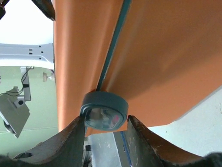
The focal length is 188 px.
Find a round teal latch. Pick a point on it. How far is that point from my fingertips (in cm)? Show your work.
Where the fingertips would meet: at (106, 118), depth ~ 14.9 cm
Round teal latch: at (104, 110), depth ~ 13.0 cm
Forward = object depth - fingertip depth = 13.0 - 14.9 = -1.9 cm
Right of the fingertips ~ -0.1 cm
Down from the fingertips ~ -0.8 cm
Distance = sqrt(forward**2 + right**2 + down**2) = sqrt((-1.9)**2 + (-0.1)**2 + (-0.8)**2) = 2.1 cm
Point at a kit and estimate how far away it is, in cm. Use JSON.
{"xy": [181, 43], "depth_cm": 10.7}
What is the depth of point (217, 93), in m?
0.186
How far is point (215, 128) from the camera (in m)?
0.192
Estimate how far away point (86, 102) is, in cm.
13.1
